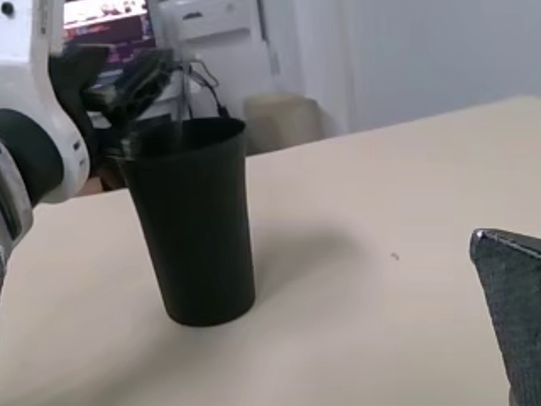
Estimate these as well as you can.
A string stretched from pixel (288, 256) to pixel (286, 327) would measure 0.090m.
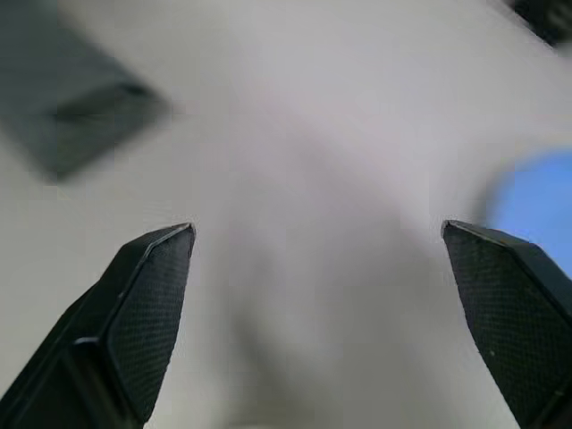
A string stretched from pixel (82, 305) to pixel (250, 264) would measure 0.099m.
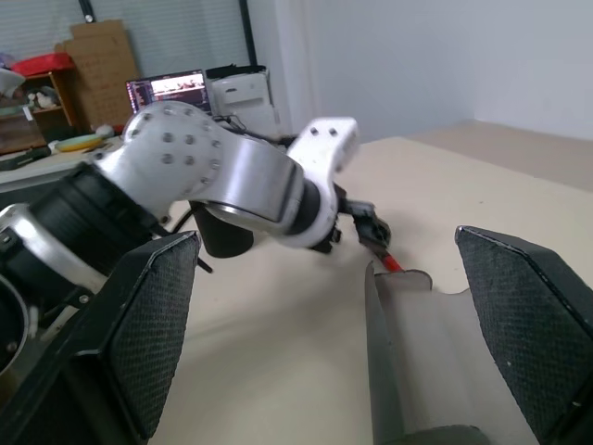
A string stretched from pixel (417, 357) to pixel (295, 337) would measure 0.092m.
